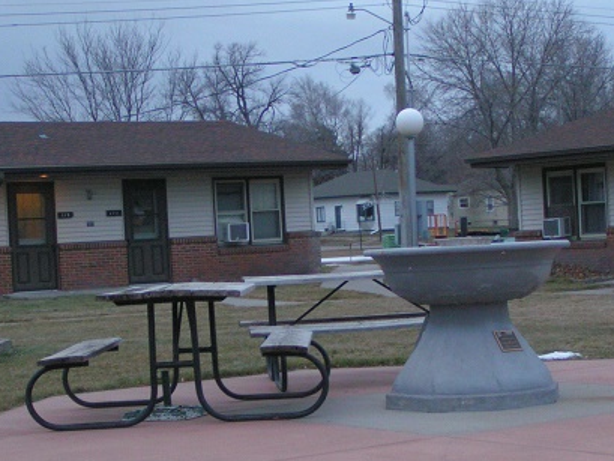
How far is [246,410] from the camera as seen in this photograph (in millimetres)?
9081

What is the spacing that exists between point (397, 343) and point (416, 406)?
17.0ft

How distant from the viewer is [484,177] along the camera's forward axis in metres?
68.9

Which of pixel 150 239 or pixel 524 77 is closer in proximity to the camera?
pixel 150 239

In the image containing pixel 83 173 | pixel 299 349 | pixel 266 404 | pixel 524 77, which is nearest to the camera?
pixel 299 349

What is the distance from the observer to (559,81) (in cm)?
5482

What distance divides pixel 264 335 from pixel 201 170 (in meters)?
18.2

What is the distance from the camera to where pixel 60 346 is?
14.1m

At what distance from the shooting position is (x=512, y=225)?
187ft

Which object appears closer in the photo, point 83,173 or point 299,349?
point 299,349

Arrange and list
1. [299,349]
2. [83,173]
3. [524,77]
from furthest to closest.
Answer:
[524,77] → [83,173] → [299,349]

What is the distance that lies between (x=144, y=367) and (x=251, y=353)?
1437mm

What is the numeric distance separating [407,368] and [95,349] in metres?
2.37

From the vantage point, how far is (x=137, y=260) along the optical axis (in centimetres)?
2790

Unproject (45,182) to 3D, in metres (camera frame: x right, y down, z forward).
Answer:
(-6.18, -1.14, 27.22)

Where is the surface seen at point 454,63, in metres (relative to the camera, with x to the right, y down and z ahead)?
(6.96, -7.89, 54.80)

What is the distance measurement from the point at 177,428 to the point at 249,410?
0.87 metres

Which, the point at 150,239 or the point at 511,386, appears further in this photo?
the point at 150,239

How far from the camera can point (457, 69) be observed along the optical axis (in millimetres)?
54985

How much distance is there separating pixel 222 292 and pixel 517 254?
6.85 feet

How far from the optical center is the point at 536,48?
5442 cm

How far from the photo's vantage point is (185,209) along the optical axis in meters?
28.3

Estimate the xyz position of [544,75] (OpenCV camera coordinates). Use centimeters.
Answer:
(1124, -733, 5491)
